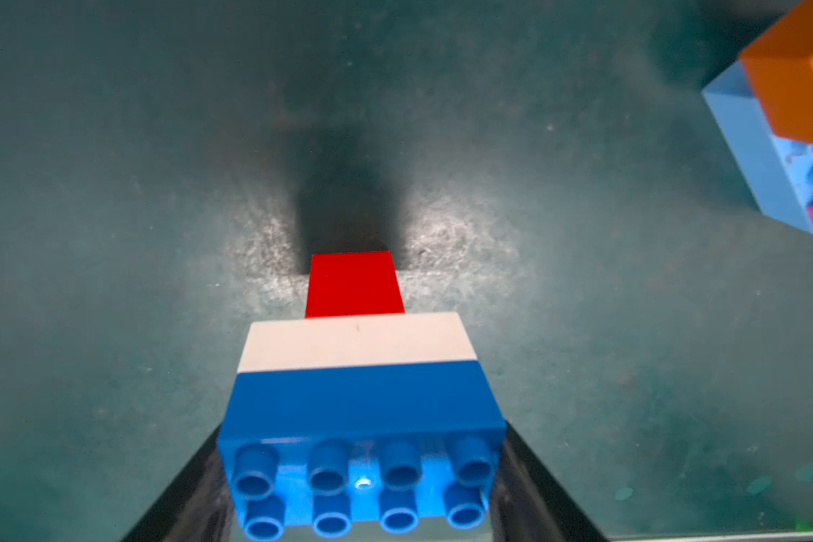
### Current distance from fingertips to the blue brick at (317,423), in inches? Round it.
About 1 inch

